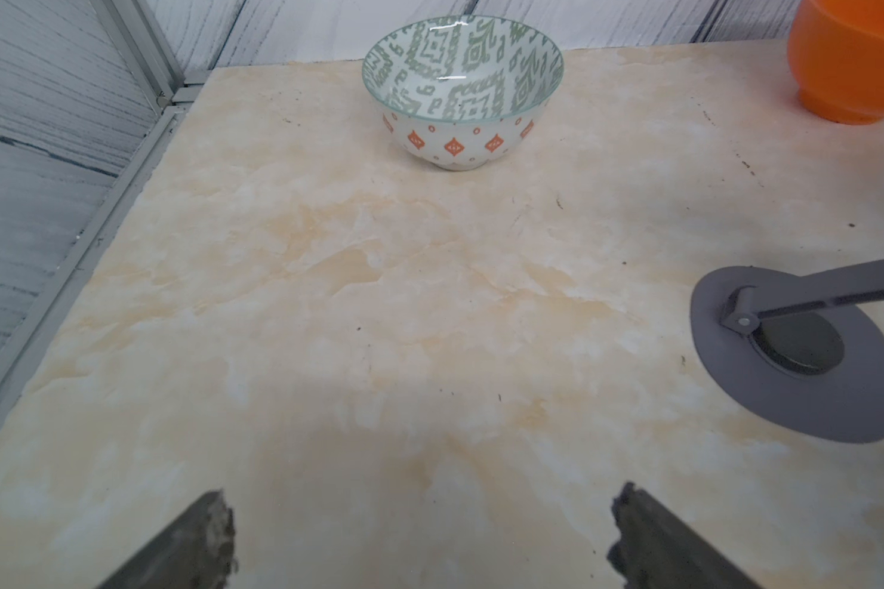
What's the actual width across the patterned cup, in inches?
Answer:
4.7 inches.
